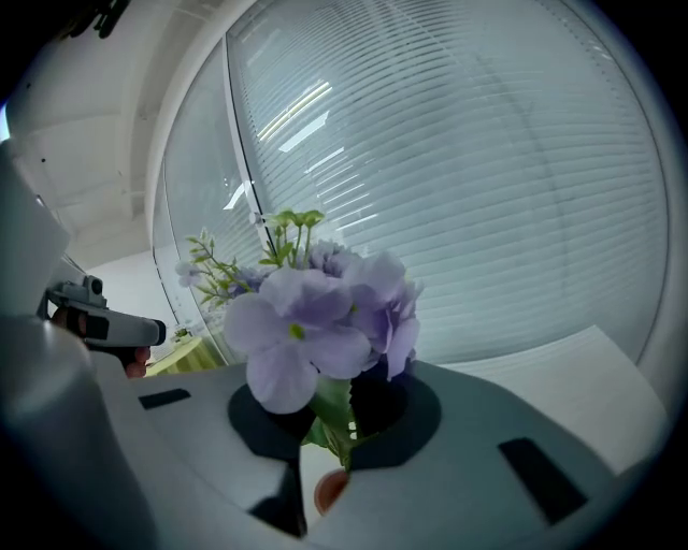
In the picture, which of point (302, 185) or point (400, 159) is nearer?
point (400, 159)

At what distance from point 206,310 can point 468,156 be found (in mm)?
1374

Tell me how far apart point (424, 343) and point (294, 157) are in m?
0.489

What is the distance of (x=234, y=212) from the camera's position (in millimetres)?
451

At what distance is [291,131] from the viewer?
0.295 metres

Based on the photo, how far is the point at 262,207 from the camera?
1.274 ft

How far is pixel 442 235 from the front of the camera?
23.5cm

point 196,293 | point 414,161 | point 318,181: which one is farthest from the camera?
point 196,293

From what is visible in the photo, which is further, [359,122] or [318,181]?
[318,181]

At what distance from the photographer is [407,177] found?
23.3 cm

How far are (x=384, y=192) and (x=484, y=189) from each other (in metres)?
0.161

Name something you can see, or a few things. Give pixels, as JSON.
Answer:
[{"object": "small pink vase", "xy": [330, 489]}]

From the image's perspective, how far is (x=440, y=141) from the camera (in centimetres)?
19.1

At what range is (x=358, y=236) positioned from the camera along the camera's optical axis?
30.3 centimetres

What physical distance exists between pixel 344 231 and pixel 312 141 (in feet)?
0.675

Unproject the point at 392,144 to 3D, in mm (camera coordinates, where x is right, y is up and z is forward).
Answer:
(85, 210, 225)

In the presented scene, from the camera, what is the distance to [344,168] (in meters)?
0.274

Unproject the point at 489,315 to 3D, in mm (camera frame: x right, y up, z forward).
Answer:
(264, -81, 226)
